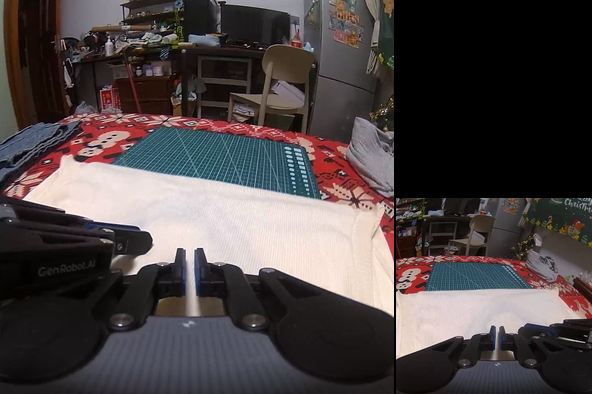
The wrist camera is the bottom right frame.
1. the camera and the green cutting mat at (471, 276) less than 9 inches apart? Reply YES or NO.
NO
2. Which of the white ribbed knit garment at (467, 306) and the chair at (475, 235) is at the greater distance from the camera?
The chair
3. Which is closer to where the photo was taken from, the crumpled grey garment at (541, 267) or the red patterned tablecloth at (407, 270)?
The red patterned tablecloth
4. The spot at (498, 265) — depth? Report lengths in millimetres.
432 millimetres
